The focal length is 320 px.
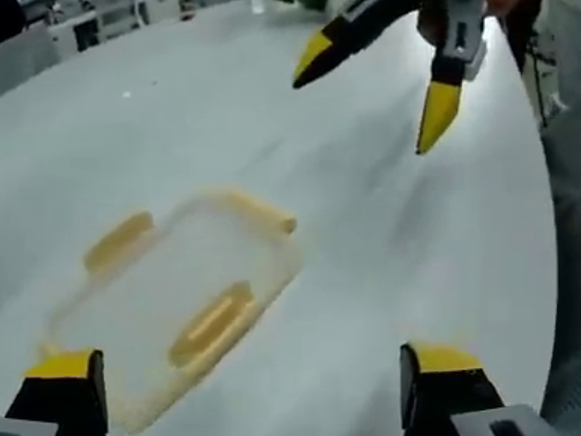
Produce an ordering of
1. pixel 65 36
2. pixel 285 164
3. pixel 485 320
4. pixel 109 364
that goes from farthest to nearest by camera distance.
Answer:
pixel 65 36, pixel 285 164, pixel 485 320, pixel 109 364

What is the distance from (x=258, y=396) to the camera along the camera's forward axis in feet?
0.517

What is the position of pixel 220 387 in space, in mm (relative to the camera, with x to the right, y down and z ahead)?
(-37, 97, 160)

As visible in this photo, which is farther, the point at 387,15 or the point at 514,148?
the point at 514,148

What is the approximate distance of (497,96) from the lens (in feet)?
1.466

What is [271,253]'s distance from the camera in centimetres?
22.9

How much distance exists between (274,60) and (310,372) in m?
0.511

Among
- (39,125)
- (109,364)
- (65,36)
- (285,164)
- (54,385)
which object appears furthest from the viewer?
(65,36)

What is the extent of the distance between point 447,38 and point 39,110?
26.37 inches

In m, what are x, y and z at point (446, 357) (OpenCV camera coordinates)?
(0.054, 0.047, 0.092)

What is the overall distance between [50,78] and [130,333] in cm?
81.9

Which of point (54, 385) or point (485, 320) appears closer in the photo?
point (54, 385)

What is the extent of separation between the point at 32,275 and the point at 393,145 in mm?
374

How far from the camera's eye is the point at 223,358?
0.173 metres

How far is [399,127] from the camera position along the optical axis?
35.3 cm

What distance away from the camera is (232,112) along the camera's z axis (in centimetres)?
38.0

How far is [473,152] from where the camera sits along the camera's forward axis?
321mm

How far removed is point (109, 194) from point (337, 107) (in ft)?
0.943

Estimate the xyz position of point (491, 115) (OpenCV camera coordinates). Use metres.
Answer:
(0.306, -0.147, 0.393)

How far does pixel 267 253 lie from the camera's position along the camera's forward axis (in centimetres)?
22.9

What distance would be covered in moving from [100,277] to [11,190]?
232mm

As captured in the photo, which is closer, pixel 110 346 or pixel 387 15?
pixel 110 346

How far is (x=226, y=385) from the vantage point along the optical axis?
0.161 meters
